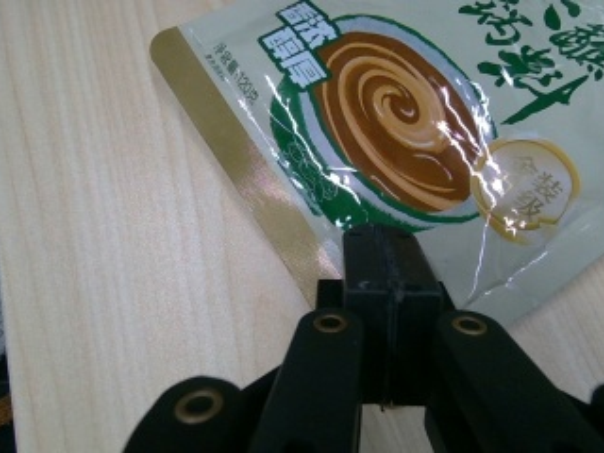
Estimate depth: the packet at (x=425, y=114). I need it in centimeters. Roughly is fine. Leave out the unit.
11
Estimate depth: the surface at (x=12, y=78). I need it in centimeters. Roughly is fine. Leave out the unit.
14
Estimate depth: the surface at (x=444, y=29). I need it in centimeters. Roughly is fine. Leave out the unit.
12
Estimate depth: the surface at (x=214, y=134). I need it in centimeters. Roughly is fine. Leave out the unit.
12
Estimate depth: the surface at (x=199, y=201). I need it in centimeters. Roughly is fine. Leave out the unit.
12
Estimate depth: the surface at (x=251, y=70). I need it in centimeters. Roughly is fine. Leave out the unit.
12
